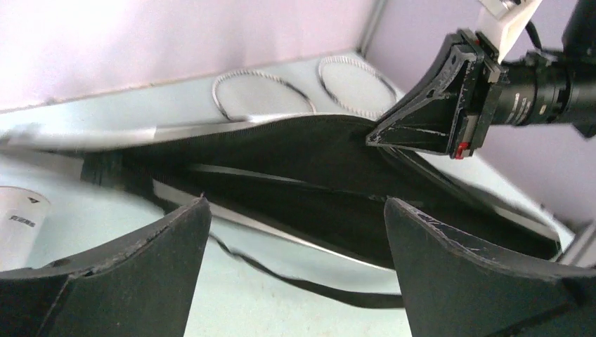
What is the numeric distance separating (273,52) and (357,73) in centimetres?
23.4

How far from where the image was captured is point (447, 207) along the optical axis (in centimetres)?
34.3

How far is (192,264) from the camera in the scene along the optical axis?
0.126 metres

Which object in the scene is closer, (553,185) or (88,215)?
(88,215)

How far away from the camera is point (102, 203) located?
1.426ft

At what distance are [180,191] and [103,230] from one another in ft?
0.857

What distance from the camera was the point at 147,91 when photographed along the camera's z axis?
60.6 centimetres

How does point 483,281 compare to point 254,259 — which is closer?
point 483,281

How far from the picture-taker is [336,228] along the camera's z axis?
29.8 centimetres

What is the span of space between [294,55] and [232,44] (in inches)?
7.54

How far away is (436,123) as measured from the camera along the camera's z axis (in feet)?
0.917

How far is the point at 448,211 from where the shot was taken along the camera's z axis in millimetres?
343

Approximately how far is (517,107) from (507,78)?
0.085ft

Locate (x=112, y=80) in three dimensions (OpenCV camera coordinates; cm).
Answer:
(-36.8, -17.4, 58.6)

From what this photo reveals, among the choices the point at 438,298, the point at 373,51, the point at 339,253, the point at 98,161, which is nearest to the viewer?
the point at 438,298

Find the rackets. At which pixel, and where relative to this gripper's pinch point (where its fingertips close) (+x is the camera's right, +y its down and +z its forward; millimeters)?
[261, 96], offset (-84, -179, 521)

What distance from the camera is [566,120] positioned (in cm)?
24.9

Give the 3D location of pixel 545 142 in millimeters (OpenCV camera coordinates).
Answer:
(534, -58, 652)
